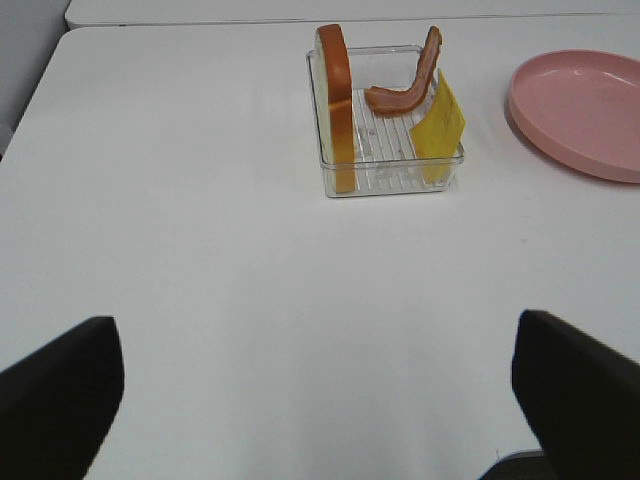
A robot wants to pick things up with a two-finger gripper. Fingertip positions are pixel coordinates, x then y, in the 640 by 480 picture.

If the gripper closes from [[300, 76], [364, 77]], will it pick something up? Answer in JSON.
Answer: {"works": true}

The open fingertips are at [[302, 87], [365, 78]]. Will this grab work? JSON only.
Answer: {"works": true}

